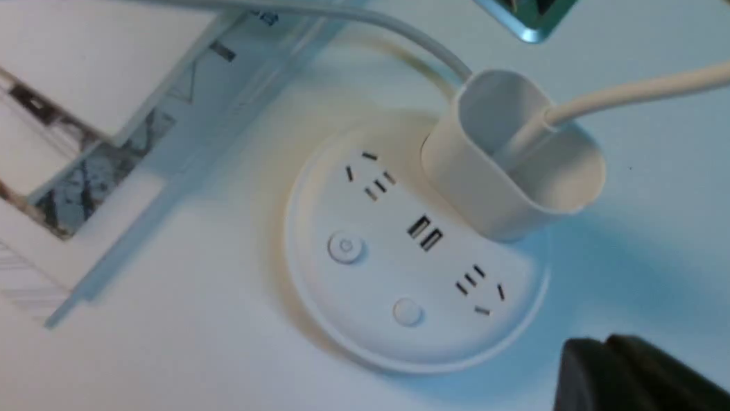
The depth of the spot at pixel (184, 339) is 0.297 meters.
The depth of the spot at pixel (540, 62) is 0.366 meters.
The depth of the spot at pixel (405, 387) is 0.310 meters.
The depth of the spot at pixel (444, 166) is 0.281 meters.
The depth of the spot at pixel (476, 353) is 0.292 meters.
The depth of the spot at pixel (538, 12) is 0.371 meters.
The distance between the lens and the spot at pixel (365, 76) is 0.344 meters.
